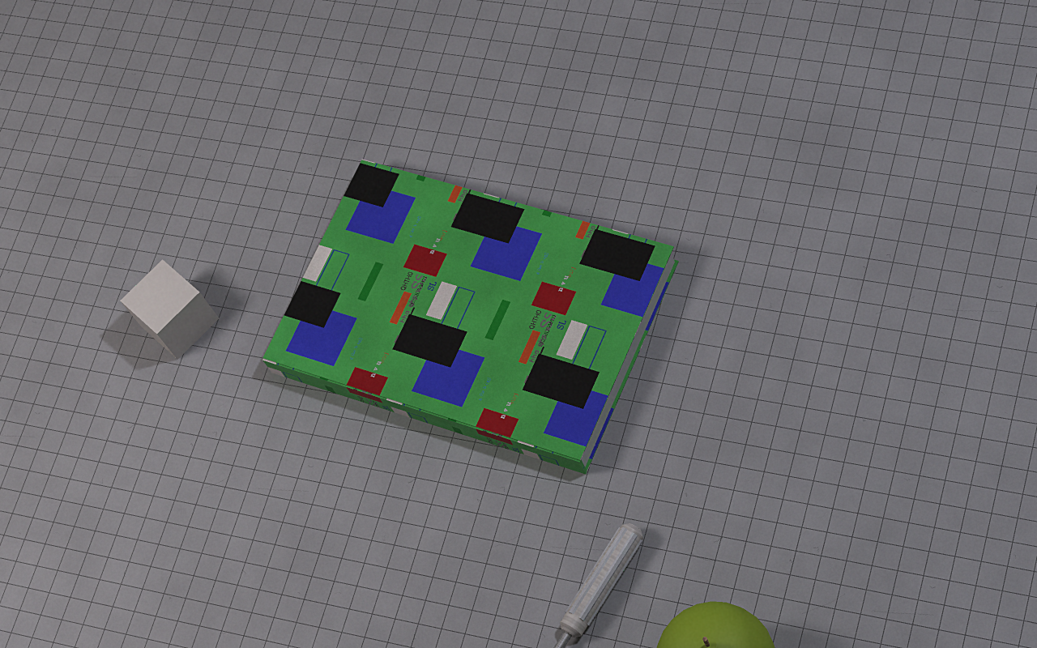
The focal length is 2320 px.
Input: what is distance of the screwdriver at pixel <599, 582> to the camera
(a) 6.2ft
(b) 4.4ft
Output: (b)
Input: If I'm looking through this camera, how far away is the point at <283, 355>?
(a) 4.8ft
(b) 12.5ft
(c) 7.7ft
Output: (a)
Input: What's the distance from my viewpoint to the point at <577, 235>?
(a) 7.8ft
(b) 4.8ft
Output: (b)
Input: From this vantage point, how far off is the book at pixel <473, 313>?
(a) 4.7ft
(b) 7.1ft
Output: (a)
